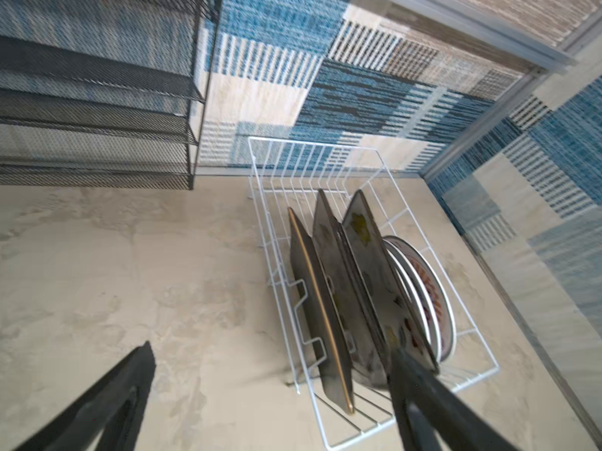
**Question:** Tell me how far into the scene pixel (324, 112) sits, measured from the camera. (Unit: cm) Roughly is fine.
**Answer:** It's about 57 cm away.

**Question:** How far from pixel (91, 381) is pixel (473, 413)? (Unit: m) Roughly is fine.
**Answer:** approx 0.40 m

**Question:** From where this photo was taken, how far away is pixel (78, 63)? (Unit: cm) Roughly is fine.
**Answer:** Roughly 31 cm.

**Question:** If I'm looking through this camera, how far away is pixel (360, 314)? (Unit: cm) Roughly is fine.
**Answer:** It's about 30 cm away.

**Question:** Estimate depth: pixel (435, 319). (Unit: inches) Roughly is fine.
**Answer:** I'd say 14 in.

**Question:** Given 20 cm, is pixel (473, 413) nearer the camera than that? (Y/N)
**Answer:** Y.

